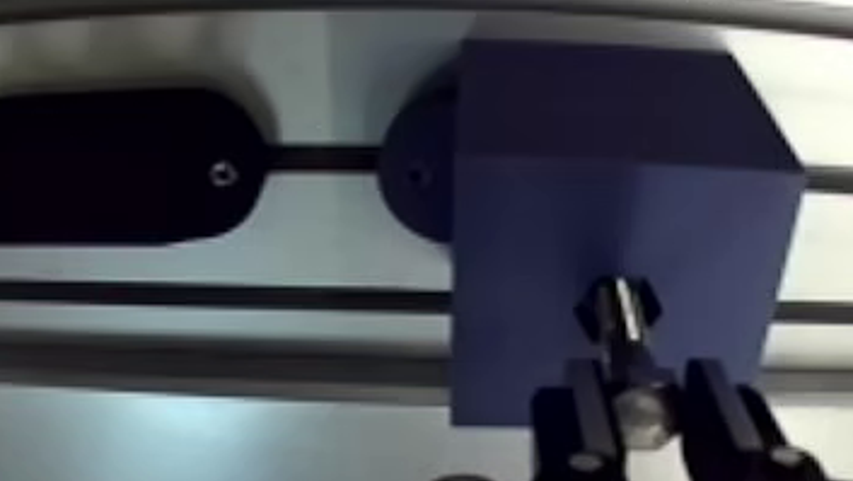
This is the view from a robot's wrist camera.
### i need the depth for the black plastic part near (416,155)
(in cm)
25.1 cm.

